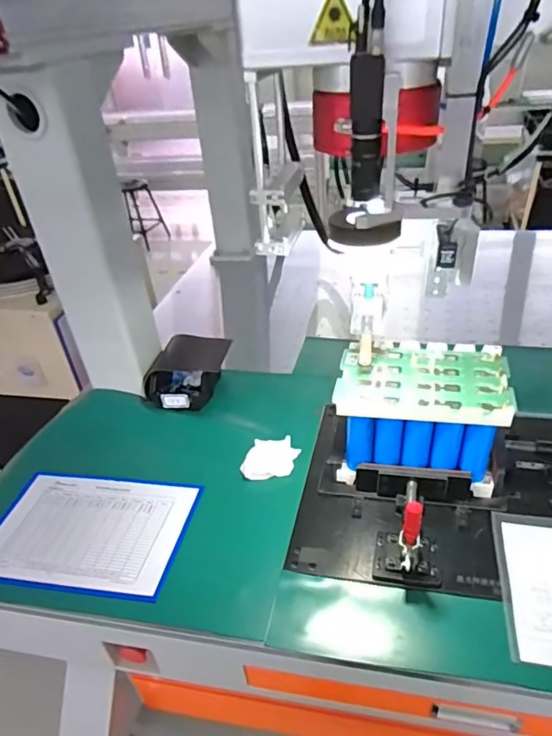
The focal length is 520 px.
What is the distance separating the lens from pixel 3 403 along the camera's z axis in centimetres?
152.9

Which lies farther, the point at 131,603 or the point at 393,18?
the point at 131,603

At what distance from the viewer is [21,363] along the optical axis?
1381mm

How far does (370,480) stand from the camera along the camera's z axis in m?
0.765

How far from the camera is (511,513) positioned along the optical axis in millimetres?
725

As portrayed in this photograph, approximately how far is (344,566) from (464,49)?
0.578m

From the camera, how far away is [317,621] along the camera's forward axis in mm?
632

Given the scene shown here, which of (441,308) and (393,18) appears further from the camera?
(441,308)

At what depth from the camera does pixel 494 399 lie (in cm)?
70.3

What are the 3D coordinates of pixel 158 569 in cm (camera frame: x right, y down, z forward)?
(-16.7, 29.0, 70.2)

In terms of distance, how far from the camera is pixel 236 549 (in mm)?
725

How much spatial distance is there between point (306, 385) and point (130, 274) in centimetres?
39.0

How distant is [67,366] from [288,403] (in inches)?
26.58

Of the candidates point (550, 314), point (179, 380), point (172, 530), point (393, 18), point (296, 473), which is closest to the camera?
point (393, 18)

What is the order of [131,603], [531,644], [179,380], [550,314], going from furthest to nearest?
1. [550,314]
2. [179,380]
3. [131,603]
4. [531,644]

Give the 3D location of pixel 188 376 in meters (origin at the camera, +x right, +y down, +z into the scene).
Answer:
(-0.173, 0.026, 1.042)

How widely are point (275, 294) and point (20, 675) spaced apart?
5.387ft

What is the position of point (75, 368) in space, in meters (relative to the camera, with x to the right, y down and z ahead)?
(-0.492, 0.014, 1.302)

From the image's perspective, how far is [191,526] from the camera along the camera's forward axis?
30.23 inches

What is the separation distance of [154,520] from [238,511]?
0.433ft

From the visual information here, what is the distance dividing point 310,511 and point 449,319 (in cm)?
69.8

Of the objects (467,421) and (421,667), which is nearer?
(421,667)

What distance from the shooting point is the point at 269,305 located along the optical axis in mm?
1968
